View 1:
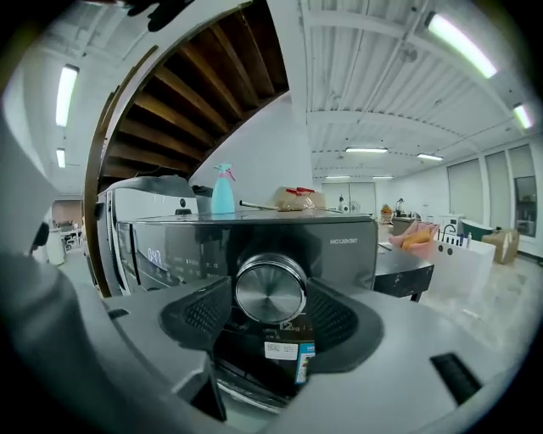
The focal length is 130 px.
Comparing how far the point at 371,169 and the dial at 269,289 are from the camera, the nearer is the dial at 269,289.
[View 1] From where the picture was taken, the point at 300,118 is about 175 cm away.
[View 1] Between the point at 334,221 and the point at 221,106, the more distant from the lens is the point at 221,106.
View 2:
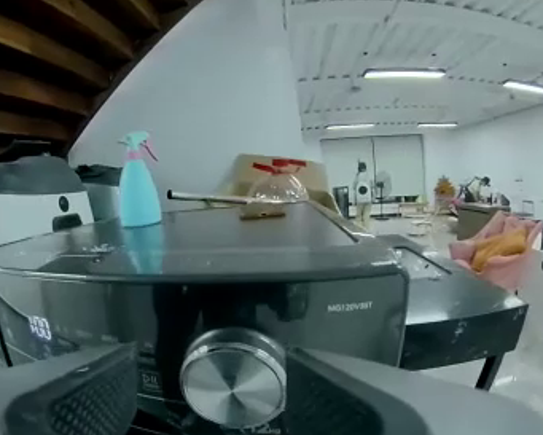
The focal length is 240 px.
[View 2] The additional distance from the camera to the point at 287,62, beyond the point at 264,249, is 195 cm.
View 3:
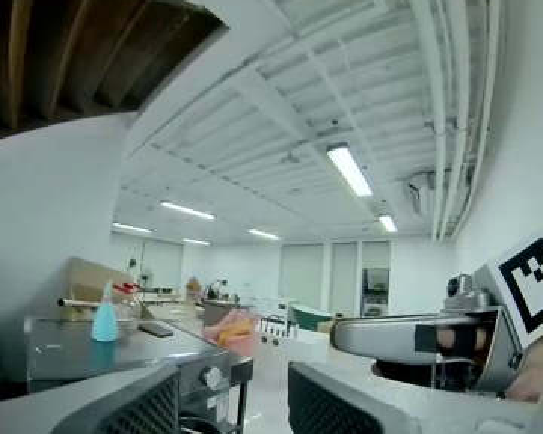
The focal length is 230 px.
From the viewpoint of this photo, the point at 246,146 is 281 cm away.
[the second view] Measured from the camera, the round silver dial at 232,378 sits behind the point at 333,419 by 5 cm.
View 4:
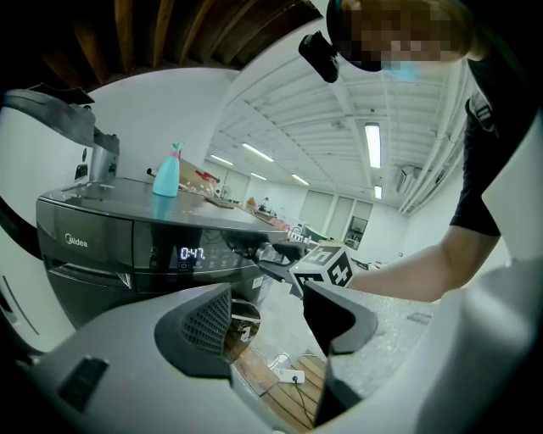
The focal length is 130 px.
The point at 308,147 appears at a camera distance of 313 cm.
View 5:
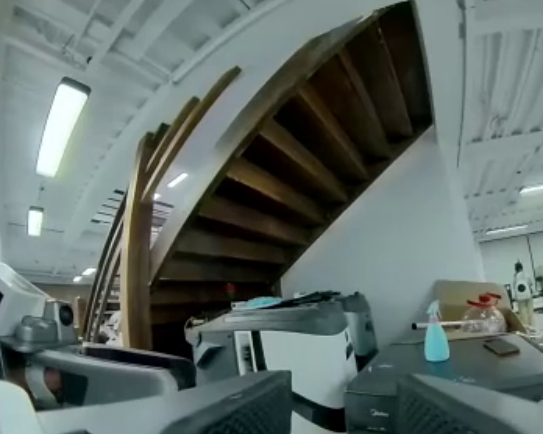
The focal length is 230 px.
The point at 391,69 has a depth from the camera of 126 cm.
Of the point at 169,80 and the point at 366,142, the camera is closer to the point at 169,80.
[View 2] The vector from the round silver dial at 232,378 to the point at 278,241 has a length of 9 cm.
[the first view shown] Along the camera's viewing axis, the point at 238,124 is 157 cm out.
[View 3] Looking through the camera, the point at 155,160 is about 306 cm away.
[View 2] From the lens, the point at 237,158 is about 161 cm away.
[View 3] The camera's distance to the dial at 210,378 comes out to 57 cm.
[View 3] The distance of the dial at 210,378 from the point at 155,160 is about 322 cm.
